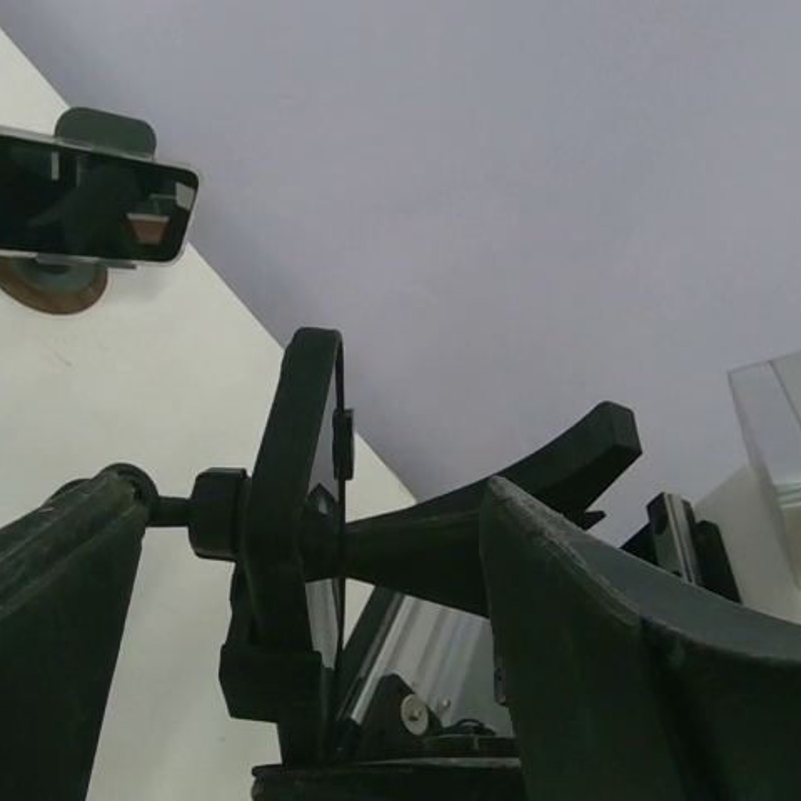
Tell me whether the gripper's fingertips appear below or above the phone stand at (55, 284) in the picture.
Below.

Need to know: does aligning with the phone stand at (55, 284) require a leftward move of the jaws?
Yes.

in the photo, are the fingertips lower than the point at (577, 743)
No.

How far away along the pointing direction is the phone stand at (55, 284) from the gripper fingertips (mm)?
308

